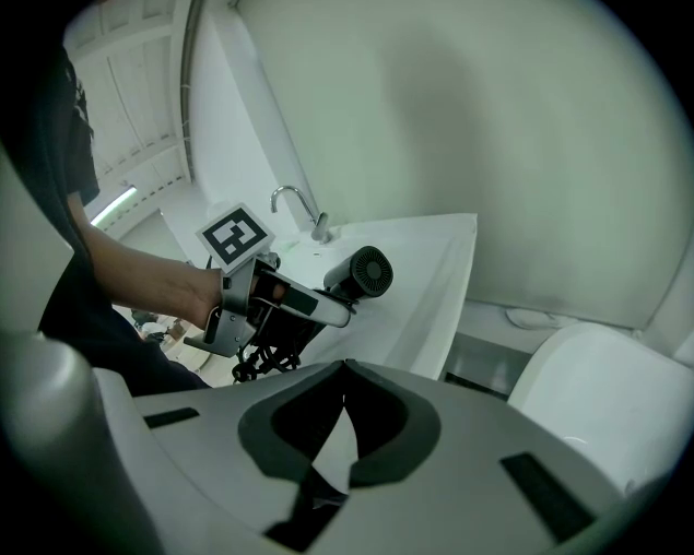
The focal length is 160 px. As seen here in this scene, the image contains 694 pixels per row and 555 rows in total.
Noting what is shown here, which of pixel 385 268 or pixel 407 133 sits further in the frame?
pixel 407 133

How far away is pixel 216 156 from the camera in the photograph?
0.955 metres

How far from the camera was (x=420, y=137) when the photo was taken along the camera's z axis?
36.1 cm

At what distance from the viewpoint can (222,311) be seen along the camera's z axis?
0.132 metres

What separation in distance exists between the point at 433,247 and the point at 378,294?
0.799 ft

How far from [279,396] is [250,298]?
11.5 centimetres

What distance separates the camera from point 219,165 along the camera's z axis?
1.025 metres

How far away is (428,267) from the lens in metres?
0.314

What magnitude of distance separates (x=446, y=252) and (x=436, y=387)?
0.325 meters

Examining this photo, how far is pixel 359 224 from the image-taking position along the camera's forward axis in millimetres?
564

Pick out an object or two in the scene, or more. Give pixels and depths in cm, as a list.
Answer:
- hair dryer [357, 272]: 20.5 cm

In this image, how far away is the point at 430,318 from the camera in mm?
205

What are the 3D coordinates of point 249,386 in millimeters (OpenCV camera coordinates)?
(-49, 55, 67)

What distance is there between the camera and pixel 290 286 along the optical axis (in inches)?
6.09

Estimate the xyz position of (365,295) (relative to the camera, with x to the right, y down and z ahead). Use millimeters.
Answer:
(24, 23, 212)

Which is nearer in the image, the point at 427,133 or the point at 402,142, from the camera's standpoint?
the point at 427,133

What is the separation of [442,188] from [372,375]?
0.536 m

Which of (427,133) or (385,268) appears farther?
(427,133)
